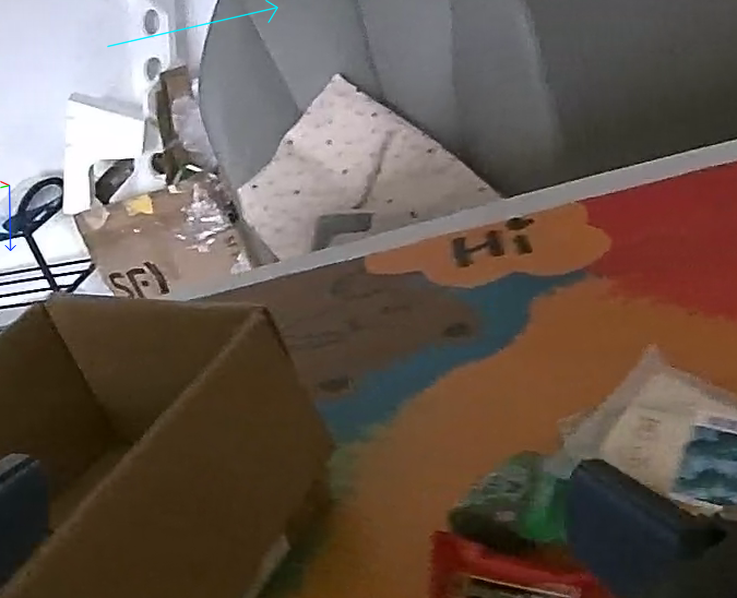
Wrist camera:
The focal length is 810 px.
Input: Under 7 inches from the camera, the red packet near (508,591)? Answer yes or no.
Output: No.
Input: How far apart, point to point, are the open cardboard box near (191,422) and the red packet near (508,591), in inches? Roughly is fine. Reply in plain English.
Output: The estimated distance from the red packet near (508,591) to the open cardboard box near (191,422) is 5 inches.
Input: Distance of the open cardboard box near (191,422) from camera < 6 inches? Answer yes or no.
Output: No.
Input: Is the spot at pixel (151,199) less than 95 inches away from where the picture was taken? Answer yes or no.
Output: Yes.
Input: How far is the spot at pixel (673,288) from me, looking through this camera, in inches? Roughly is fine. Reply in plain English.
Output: The range from the camera to the spot at pixel (673,288) is 17 inches.
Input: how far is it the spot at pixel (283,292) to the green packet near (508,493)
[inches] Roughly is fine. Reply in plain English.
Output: The spot at pixel (283,292) and the green packet near (508,493) sit about 12 inches from each other.
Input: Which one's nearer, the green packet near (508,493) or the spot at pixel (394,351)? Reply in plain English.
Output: Measured from the camera, the closer of the green packet near (508,493) and the spot at pixel (394,351) is the green packet near (508,493).
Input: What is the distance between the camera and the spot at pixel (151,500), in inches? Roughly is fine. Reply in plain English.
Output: The camera is separated from the spot at pixel (151,500) by 10 inches.
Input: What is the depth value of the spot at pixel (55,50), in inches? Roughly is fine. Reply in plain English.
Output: The camera is separated from the spot at pixel (55,50) by 76 inches.
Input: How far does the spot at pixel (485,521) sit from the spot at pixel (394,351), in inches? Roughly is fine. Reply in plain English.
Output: The segment joining the spot at pixel (394,351) and the spot at pixel (485,521) has a length of 7 inches.
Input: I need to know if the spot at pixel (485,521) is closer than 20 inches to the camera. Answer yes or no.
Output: Yes.
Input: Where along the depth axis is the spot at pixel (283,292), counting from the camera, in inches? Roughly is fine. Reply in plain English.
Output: The distance from the camera to the spot at pixel (283,292) is 22 inches.
